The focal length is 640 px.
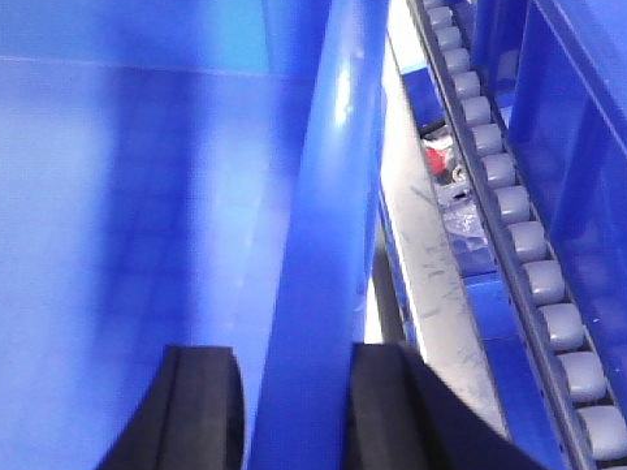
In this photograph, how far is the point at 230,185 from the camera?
0.33 meters

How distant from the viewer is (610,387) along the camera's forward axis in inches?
14.75

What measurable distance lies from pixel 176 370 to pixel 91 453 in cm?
19.1

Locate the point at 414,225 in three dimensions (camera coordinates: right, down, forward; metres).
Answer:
(0.066, -0.006, 0.430)

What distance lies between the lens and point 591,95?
321mm

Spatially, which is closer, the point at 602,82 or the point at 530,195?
the point at 602,82

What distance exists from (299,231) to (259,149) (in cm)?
21.9

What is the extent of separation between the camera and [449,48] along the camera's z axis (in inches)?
24.34

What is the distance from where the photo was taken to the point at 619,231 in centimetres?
34.6

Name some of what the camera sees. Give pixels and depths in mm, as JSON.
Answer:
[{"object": "roller track", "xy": [514, 233], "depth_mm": 461}]

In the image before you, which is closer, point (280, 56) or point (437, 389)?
point (437, 389)

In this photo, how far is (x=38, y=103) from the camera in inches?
13.99

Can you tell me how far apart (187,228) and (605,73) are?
8.30 inches

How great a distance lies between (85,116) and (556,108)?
28.2 cm

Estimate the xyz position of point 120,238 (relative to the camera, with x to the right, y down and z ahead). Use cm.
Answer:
(-9.6, 0.2, 31.4)

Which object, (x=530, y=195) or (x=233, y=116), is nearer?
(x=233, y=116)

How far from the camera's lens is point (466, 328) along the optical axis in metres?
0.39

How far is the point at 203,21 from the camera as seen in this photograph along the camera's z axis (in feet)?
1.09
